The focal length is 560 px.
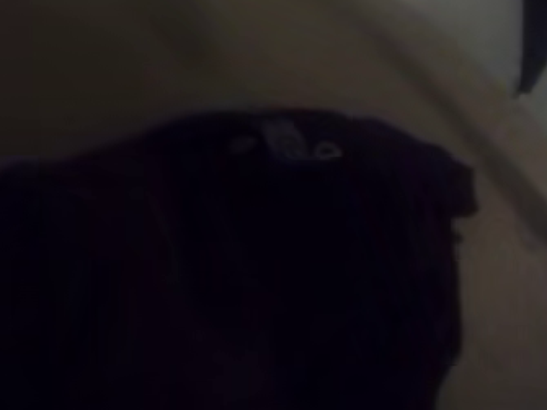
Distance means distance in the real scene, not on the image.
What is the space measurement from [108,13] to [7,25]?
0.338 ft

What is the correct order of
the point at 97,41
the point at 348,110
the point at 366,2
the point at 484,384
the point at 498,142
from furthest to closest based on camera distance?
the point at 366,2 > the point at 498,142 > the point at 348,110 > the point at 97,41 > the point at 484,384

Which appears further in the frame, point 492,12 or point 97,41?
point 492,12

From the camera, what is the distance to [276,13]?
65.0 cm

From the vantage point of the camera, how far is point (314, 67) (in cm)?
59.2

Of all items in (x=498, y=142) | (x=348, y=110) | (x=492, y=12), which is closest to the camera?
(x=348, y=110)

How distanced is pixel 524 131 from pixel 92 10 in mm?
599

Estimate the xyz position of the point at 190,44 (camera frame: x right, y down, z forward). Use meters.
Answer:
(-0.072, -0.154, 0.528)

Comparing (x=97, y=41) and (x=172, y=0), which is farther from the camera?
(x=172, y=0)

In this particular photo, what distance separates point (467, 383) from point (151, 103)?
1.076 feet

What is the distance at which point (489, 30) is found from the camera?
1.499m

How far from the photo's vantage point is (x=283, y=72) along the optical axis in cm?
55.8

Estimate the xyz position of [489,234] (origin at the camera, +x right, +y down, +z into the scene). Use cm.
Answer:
(22.0, 2.0, 53.7)

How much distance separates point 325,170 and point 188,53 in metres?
0.225

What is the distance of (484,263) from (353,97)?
0.210 metres

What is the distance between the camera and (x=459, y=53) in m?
0.841

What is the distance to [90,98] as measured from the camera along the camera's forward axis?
421 mm

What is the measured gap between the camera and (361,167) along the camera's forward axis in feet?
1.260

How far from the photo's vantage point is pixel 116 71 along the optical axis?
1.501 feet

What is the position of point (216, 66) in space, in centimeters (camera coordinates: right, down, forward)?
(-4.7, -12.9, 51.9)

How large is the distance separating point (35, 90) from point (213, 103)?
0.149m

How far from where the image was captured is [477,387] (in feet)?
1.322

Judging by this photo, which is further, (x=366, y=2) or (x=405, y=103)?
(x=366, y=2)
